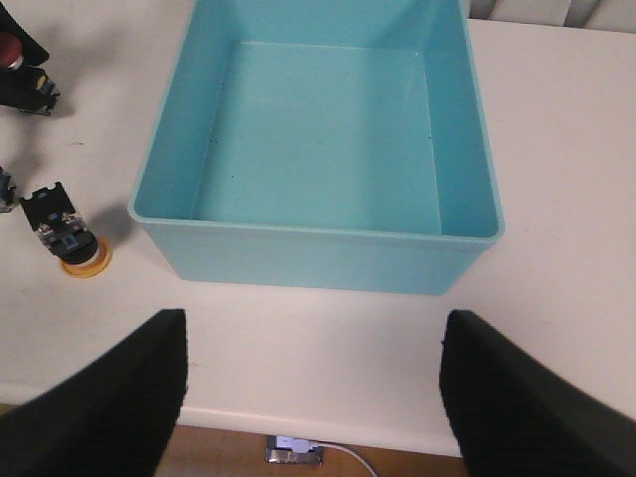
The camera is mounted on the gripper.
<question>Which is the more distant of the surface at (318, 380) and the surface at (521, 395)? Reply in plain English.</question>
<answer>It would be the surface at (318, 380).</answer>
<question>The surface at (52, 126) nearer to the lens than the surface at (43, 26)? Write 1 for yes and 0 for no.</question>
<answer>1</answer>
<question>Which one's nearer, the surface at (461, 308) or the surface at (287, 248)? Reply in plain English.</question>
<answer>That would be the surface at (287, 248).</answer>
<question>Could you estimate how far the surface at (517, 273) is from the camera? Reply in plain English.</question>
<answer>Around 0.407 metres.</answer>
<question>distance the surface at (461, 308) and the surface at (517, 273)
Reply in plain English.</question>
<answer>Estimated: 0.061 metres.</answer>
